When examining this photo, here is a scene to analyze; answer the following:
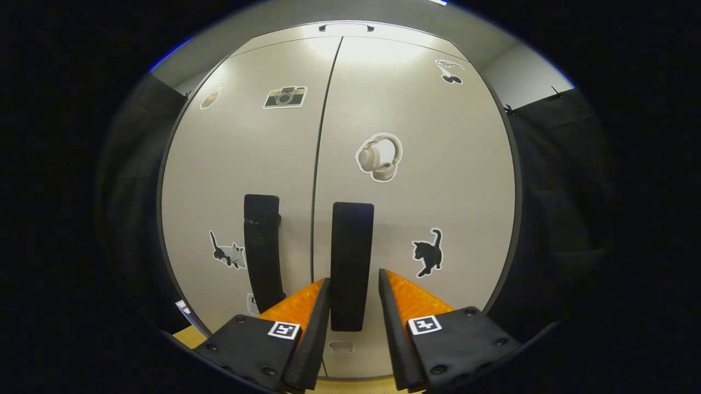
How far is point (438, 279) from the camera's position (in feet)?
0.563

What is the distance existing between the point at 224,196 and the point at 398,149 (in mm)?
212

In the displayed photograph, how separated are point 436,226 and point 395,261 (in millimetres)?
62

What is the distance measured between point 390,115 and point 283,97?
140 millimetres

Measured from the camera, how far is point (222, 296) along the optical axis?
0.550ft

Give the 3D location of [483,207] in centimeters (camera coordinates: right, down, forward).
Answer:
(16.5, 0.9, 17.5)

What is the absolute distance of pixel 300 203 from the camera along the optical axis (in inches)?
6.89

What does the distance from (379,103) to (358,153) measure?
0.080 m

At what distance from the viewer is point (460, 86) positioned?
0.588ft

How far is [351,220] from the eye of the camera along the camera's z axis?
13.2cm

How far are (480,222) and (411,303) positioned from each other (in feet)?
0.507

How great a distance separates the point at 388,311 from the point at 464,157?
0.660 ft

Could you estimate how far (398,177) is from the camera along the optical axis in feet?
0.573

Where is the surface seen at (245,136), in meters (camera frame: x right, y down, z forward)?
(-0.134, -0.092, 0.176)

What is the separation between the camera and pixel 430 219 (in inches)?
6.83

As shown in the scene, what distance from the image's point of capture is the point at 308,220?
173 mm

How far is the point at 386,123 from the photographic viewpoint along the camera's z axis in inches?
6.92

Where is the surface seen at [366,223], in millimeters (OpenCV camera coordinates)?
(12, 19, 132)
